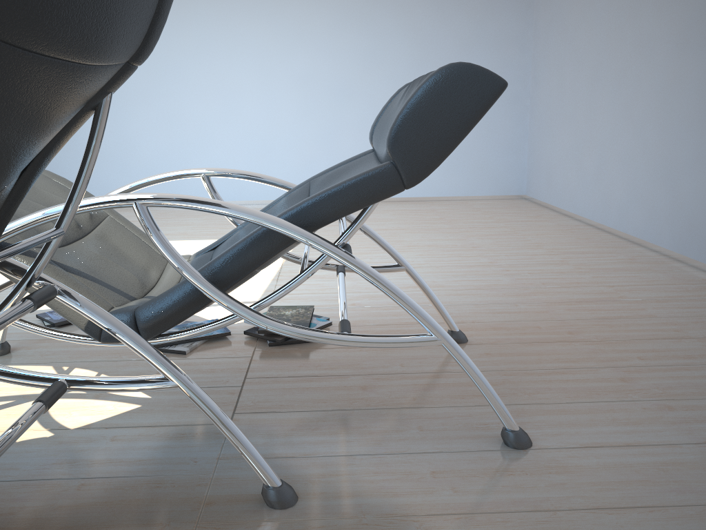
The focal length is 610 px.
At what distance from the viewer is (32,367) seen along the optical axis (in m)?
2.15

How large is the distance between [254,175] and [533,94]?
4625mm

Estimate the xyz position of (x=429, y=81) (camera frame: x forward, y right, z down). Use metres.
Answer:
(1.40, 0.17, -0.42)

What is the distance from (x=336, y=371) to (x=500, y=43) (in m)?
4.90

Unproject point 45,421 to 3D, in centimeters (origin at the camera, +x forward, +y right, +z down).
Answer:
(175, -88, 45)

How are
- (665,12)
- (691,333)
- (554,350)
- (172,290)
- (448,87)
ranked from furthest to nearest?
(665,12), (691,333), (554,350), (172,290), (448,87)

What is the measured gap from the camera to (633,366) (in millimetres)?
2066

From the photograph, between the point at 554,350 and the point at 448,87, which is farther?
the point at 554,350

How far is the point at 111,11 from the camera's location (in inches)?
32.9

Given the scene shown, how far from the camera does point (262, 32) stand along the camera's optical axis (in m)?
5.89

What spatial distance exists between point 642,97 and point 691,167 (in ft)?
2.40

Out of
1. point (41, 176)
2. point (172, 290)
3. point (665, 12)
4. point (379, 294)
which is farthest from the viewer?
point (665, 12)

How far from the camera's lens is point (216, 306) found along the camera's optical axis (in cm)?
282

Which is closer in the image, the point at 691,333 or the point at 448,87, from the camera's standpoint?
the point at 448,87

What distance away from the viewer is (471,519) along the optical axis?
129 cm

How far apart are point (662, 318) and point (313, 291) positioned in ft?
5.15

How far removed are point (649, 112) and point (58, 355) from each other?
11.8 ft

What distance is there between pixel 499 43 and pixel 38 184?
5.10 m

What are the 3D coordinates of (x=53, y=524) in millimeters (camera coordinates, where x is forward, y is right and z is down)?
(1302, -638, 551)

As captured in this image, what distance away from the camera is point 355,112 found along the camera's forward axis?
6.10 metres

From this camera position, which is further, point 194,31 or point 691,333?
point 194,31

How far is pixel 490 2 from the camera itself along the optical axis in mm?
5905

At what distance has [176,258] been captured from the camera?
1438 millimetres
